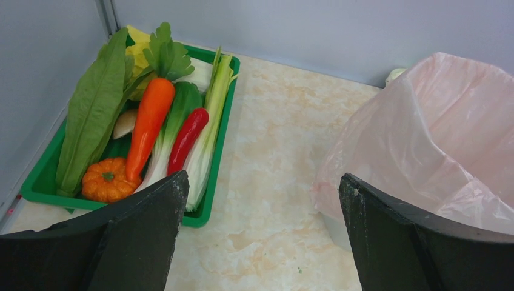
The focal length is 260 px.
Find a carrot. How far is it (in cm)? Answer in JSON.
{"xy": [159, 91], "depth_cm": 41.5}
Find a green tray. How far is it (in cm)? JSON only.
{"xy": [38, 187], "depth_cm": 34.6}
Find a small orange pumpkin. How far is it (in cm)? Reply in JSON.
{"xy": [108, 187], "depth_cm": 36.3}
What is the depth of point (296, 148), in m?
0.544
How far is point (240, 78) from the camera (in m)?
0.620
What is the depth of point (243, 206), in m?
0.452
